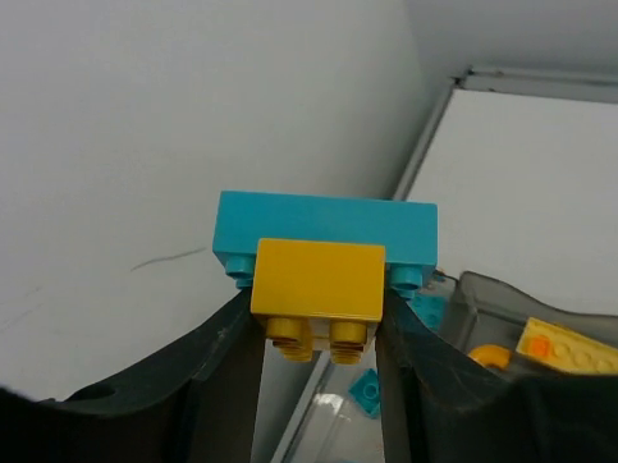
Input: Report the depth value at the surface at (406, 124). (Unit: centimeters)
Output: 70.8 centimeters
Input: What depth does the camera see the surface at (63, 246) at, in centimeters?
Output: 33.7 centimeters
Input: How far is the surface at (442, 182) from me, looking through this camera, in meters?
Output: 0.547 meters
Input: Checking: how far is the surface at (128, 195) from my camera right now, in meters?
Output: 0.370 meters
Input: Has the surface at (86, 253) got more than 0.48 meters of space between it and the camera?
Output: No
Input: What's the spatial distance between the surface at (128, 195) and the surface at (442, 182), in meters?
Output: 0.331 meters
